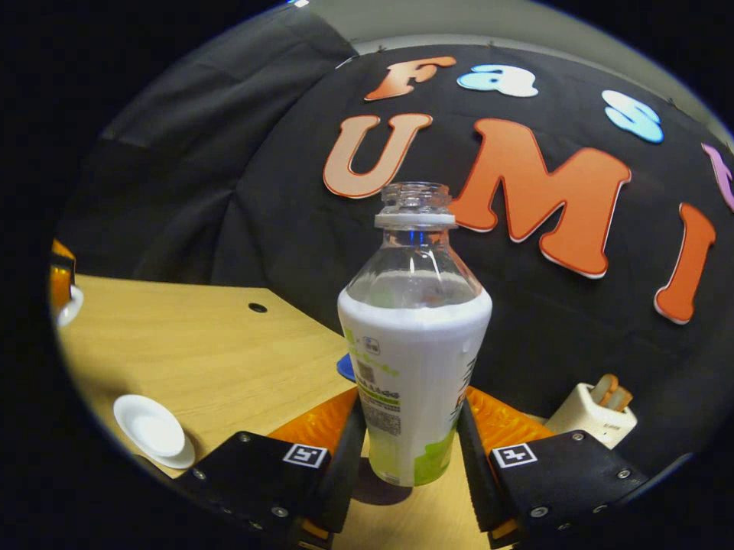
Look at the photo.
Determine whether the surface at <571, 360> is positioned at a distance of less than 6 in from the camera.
No
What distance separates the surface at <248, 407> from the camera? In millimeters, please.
Roughly 249 mm
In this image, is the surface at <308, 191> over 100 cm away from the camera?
No
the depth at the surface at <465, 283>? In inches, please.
Roughly 3.1 in
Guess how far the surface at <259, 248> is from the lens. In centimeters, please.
Roughly 69.0 cm
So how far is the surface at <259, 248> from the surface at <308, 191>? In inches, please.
Roughly 9.4 in
